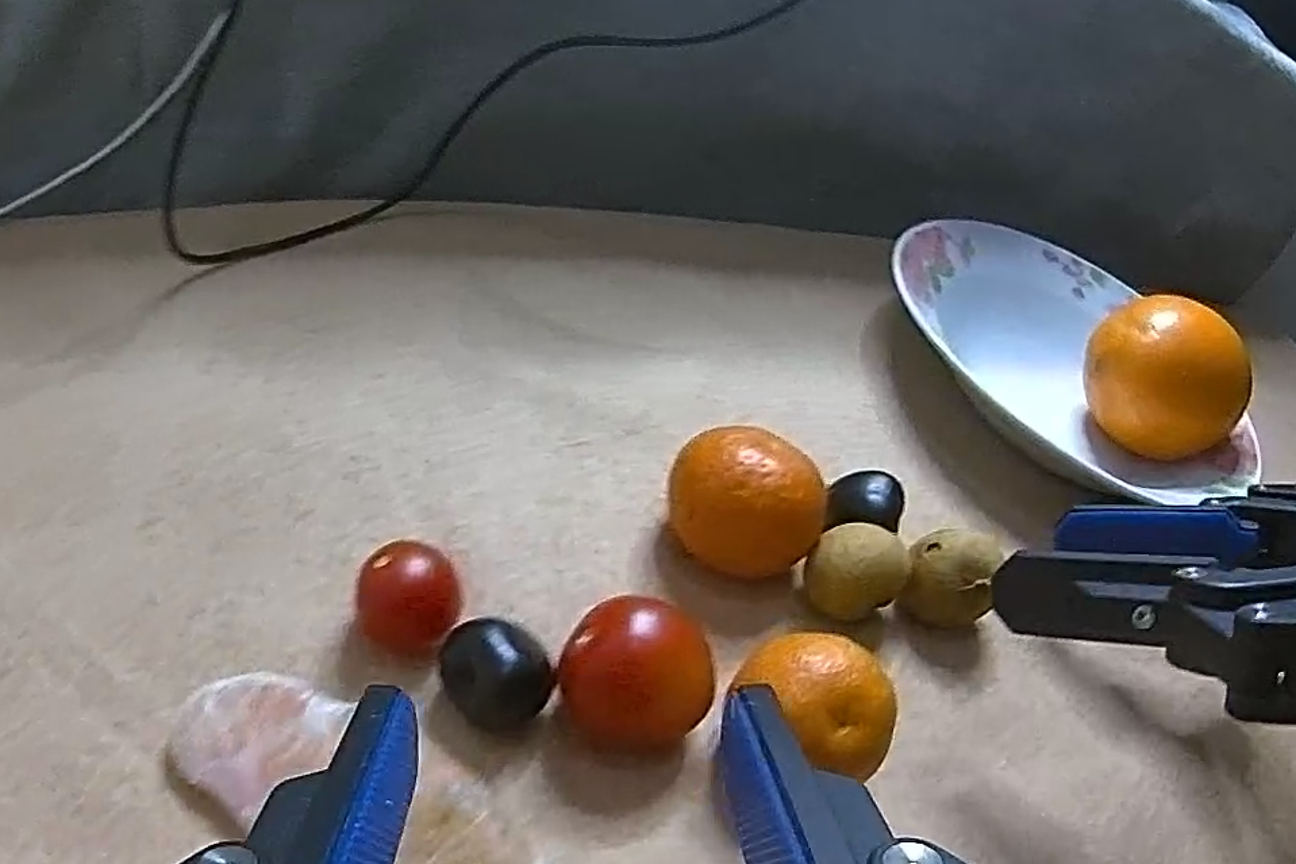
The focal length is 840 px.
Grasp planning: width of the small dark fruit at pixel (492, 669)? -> Roughly 21 millimetres.
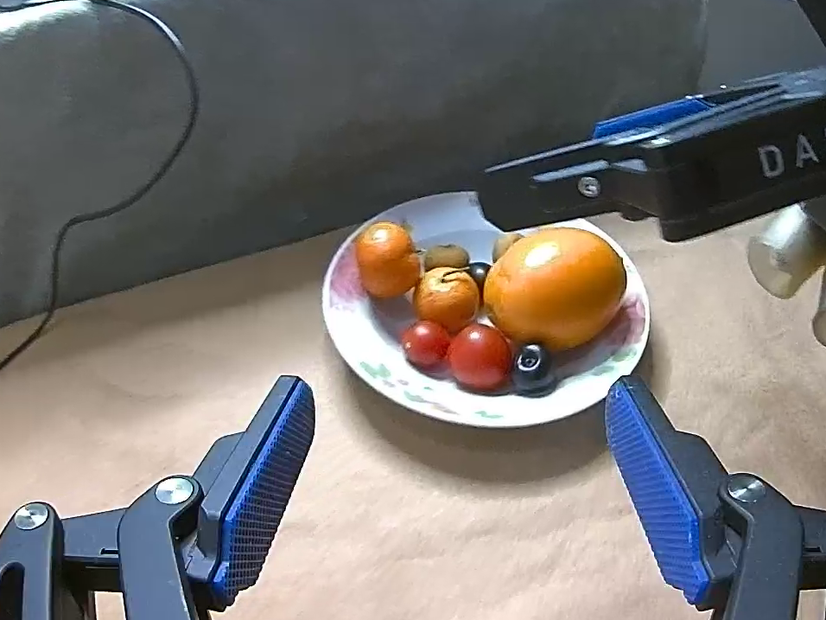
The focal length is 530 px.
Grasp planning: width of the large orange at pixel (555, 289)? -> Roughly 70 millimetres.
